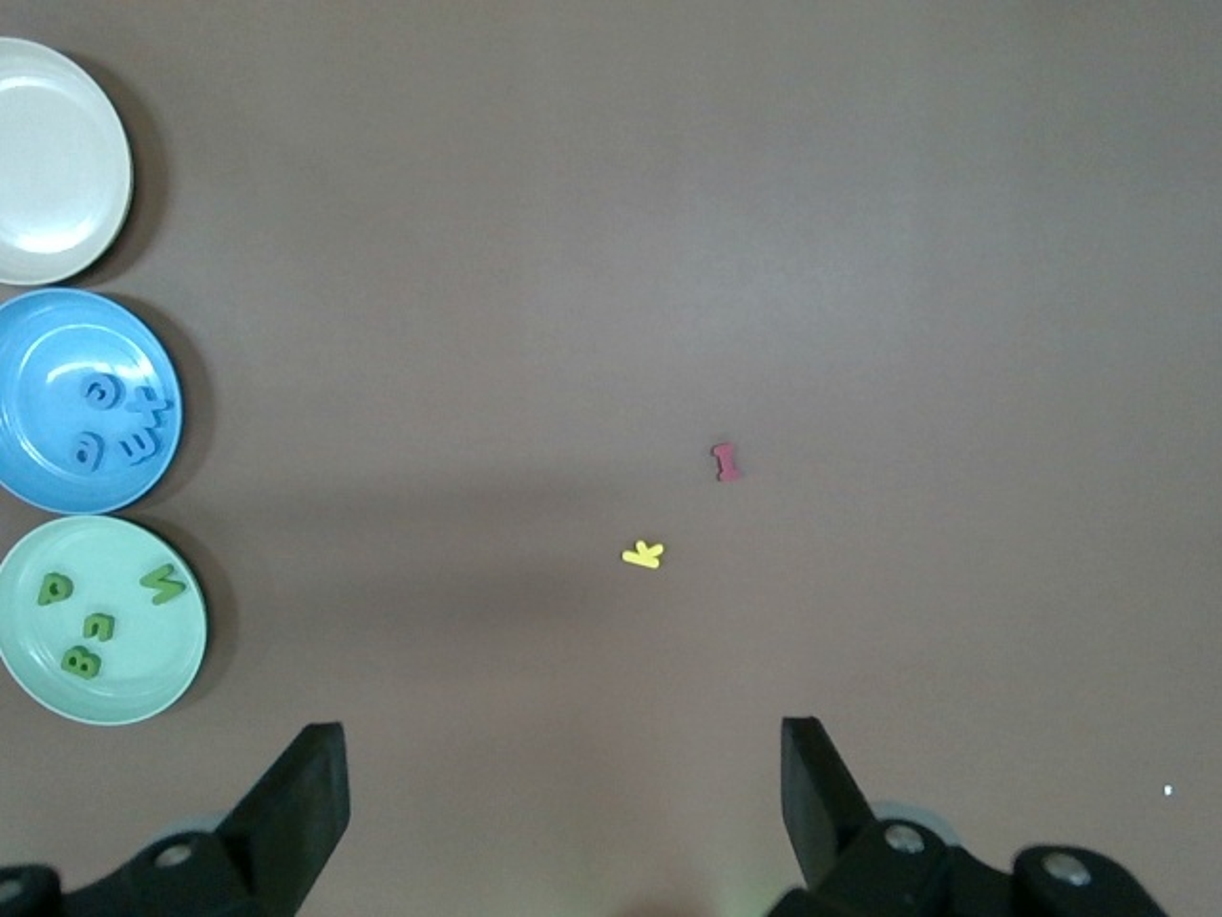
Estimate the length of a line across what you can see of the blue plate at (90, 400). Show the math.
True size ~ 19.1 cm
Edge pixels: (91, 295), (91, 512)
Size in pixels = 512 - 295 = 217 px
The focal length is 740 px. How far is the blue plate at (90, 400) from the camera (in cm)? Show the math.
Distance = focal length * true size / size in pixels = 740 * 19.1 / 217 = 65.1 cm
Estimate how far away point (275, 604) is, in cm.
68.0
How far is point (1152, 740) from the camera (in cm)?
66.4
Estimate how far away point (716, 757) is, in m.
0.682
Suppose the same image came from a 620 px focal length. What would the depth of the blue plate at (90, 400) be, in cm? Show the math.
Distance = focal length * true size / size in pixels = 620 * 19.1 / 217 = 54.6 cm
